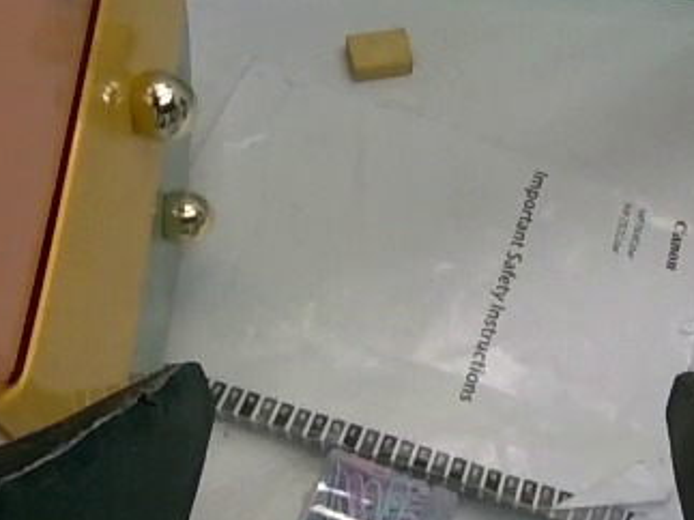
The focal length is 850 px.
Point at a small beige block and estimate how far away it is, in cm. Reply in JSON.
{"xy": [379, 54], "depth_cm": 44.3}
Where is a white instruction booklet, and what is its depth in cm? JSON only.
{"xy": [426, 284], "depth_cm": 39.9}
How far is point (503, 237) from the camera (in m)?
0.42
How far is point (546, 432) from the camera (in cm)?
36.9
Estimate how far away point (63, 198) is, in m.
0.22
